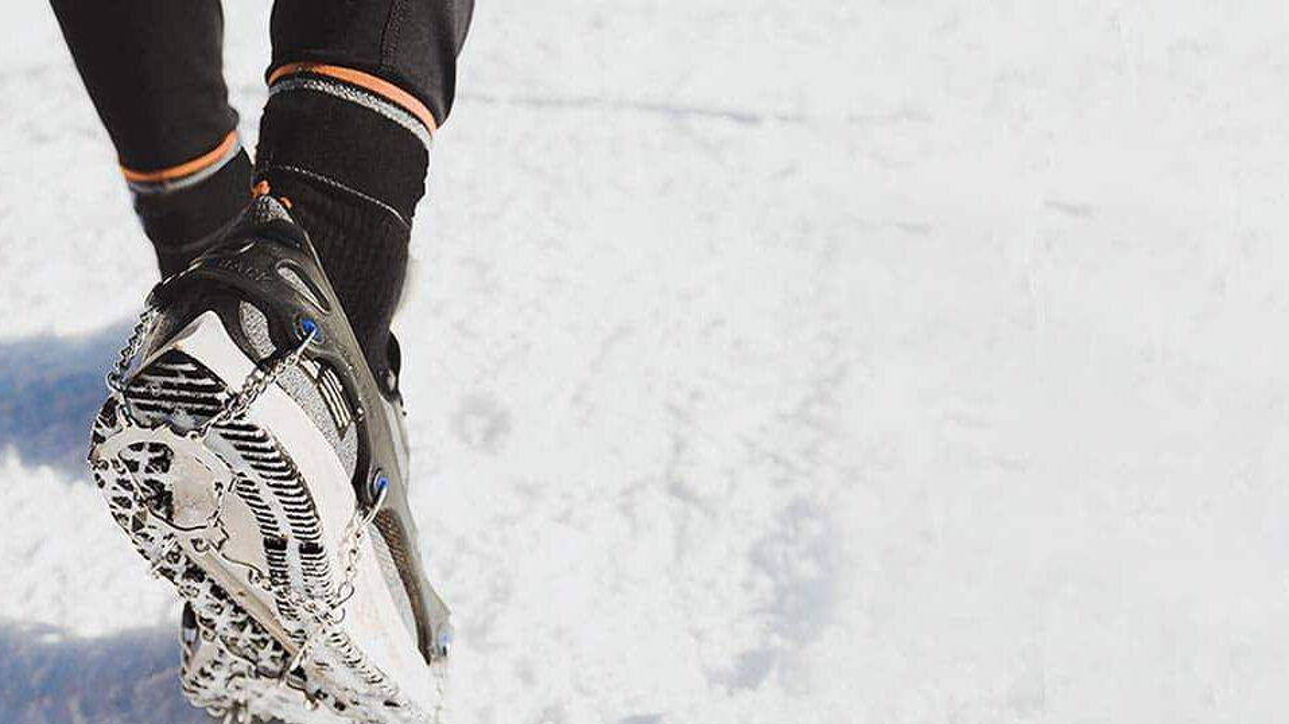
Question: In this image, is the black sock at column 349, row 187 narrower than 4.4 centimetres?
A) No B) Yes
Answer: A)

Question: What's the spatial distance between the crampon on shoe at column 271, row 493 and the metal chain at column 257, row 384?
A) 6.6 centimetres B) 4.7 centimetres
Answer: A)

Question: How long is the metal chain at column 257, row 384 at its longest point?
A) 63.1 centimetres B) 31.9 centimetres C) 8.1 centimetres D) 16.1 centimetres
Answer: C)

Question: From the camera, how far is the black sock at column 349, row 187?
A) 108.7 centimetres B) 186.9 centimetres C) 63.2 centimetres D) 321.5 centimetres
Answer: A)

